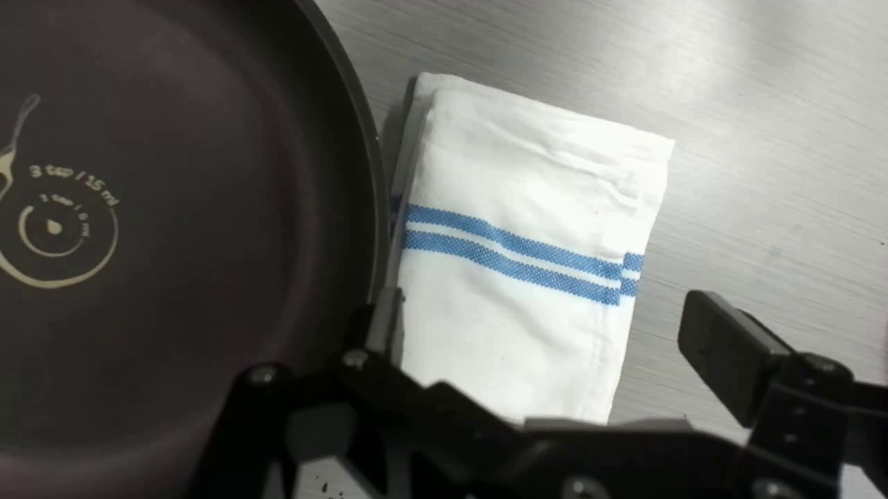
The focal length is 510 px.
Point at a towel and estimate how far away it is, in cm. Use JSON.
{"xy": [535, 196], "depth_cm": 29.4}
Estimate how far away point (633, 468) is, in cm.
8.6
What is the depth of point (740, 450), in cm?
9.0
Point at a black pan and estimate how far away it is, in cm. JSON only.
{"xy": [192, 191], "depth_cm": 26.6}
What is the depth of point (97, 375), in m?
0.26
